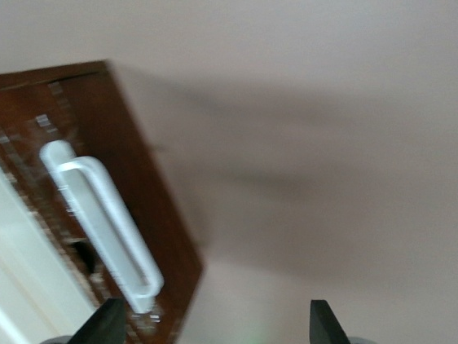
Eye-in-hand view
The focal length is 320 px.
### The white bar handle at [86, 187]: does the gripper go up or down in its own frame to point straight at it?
Up.

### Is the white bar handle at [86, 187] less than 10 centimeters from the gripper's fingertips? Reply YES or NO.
NO.

